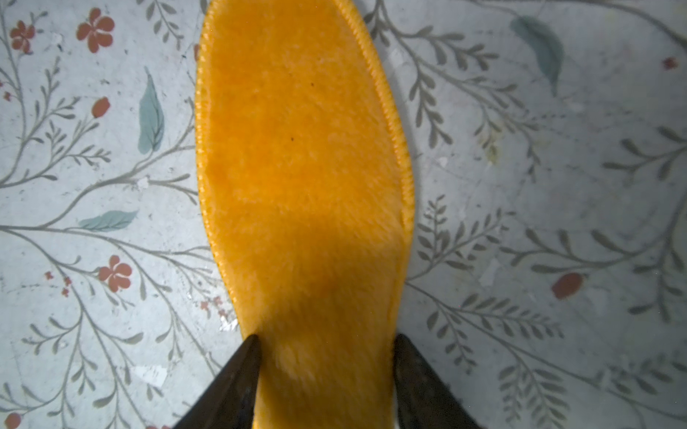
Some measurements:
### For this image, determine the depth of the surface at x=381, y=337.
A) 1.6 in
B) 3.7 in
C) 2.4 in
B) 3.7 in

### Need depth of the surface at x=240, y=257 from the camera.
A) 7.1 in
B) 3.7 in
B) 3.7 in

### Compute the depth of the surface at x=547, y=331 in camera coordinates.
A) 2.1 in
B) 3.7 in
B) 3.7 in

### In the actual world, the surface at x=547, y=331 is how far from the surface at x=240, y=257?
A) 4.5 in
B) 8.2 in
A) 4.5 in

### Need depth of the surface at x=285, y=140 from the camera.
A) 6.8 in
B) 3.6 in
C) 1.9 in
B) 3.6 in

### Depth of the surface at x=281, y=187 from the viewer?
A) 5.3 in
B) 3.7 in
B) 3.7 in

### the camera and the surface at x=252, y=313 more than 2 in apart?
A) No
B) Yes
B) Yes

